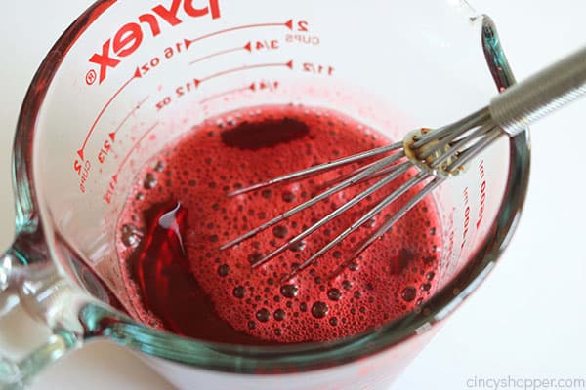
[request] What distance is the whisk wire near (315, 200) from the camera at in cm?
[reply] around 29 centimeters
